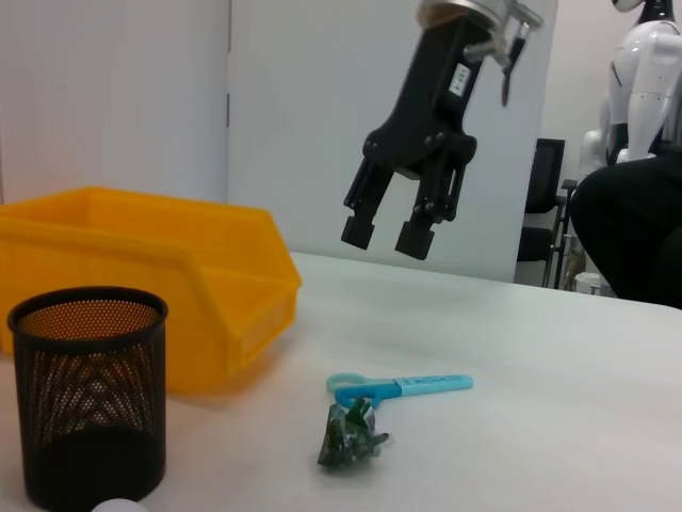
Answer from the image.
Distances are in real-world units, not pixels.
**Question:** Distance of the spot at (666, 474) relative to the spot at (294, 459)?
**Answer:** 243 millimeters

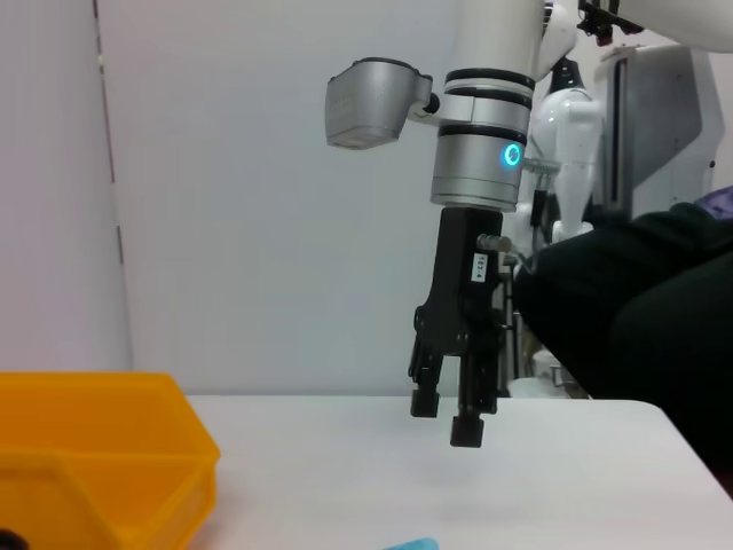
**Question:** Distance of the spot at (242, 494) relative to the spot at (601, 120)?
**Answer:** 1536 millimeters

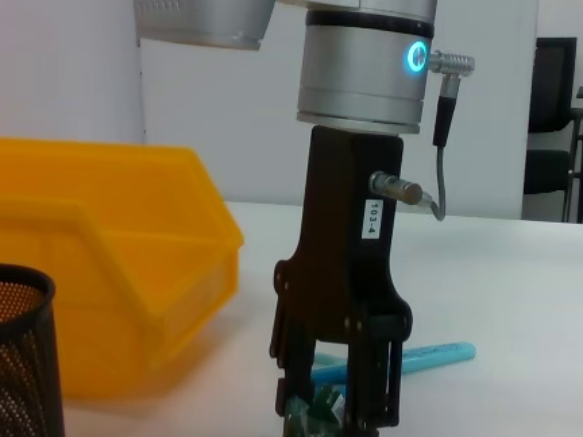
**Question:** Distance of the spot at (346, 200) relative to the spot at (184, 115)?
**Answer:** 573 millimeters

